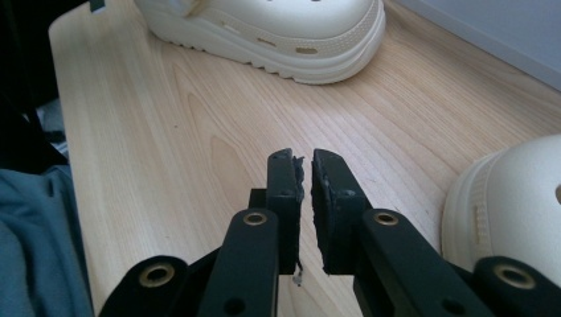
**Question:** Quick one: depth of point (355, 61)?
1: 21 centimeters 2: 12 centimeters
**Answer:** 1: 21 centimeters

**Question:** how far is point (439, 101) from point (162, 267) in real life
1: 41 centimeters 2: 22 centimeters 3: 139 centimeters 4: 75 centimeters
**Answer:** 2: 22 centimeters

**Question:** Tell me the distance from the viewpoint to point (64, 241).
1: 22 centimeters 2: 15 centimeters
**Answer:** 1: 22 centimeters

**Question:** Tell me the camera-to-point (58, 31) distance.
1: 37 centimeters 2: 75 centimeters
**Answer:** 1: 37 centimeters

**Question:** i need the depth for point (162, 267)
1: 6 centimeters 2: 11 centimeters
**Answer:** 1: 6 centimeters

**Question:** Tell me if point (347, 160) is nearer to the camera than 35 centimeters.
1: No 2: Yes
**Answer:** 2: Yes

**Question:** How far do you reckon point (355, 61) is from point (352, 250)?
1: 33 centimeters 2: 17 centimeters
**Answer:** 2: 17 centimeters

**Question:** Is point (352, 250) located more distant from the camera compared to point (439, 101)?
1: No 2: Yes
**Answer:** 1: No

